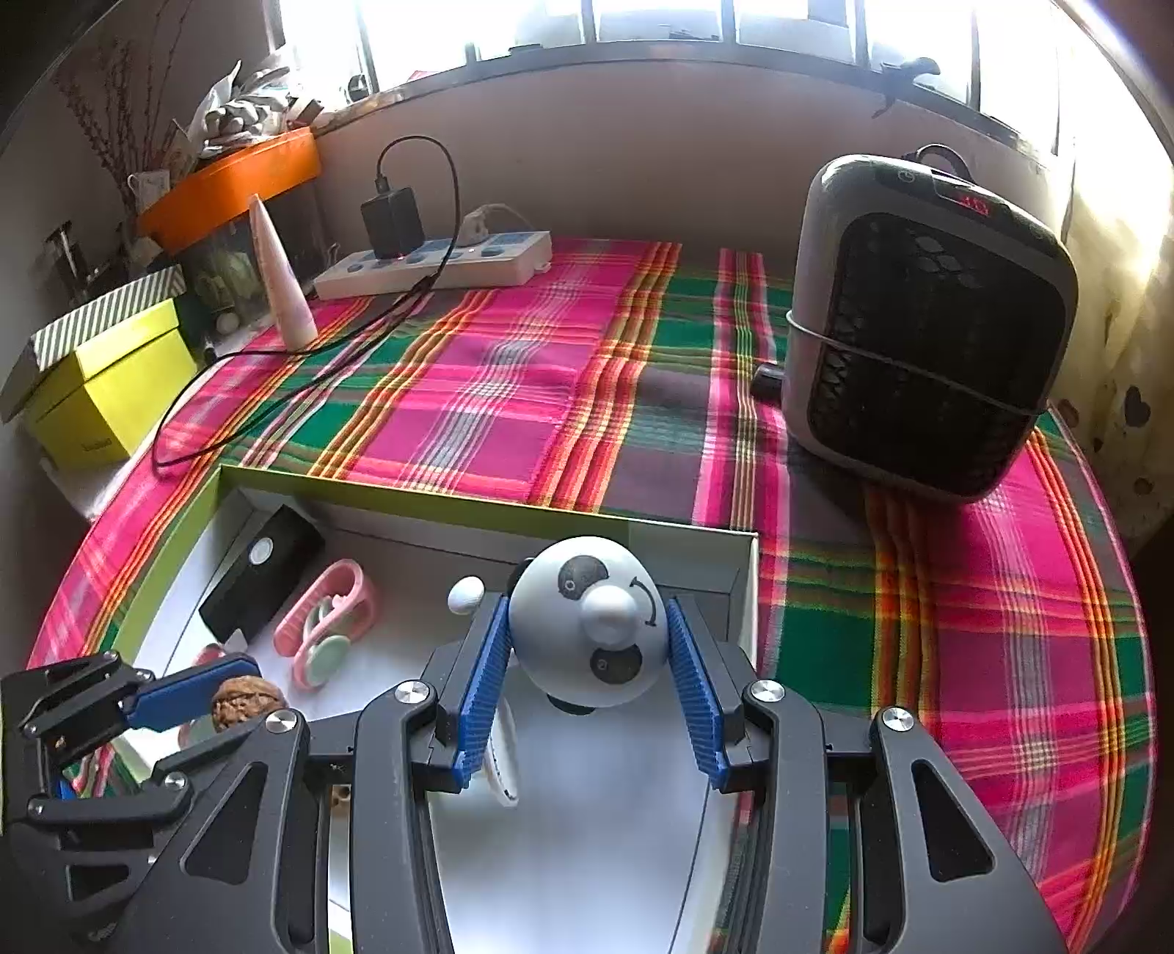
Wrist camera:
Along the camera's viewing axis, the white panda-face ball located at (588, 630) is 10.4 centimeters out.
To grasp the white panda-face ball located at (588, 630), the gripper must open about 3.9 centimeters.
